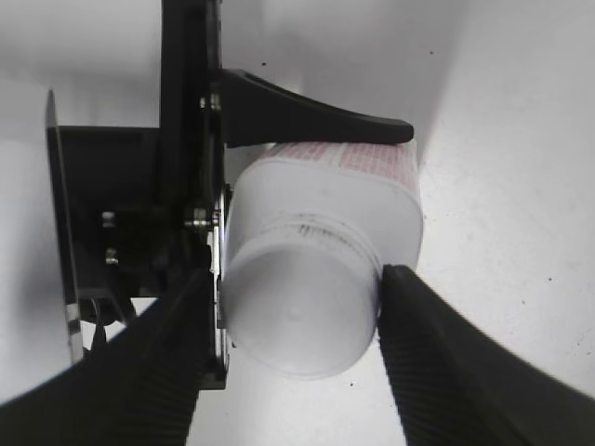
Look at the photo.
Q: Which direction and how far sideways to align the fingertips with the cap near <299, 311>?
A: Right 0.1 centimetres
